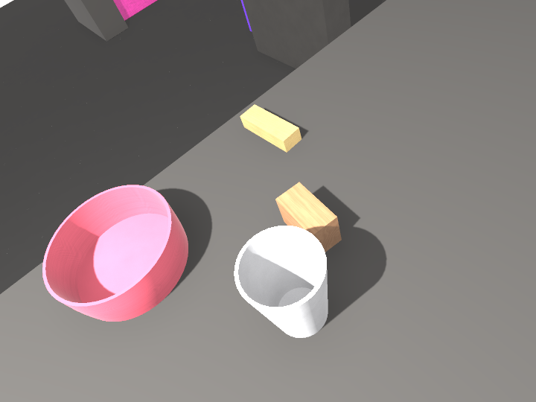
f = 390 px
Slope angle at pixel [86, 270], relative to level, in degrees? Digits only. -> 0
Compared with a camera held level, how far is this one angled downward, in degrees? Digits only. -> 51
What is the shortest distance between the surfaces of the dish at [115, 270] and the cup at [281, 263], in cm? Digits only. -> 9.6
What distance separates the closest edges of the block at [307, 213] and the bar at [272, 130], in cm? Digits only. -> 8.2
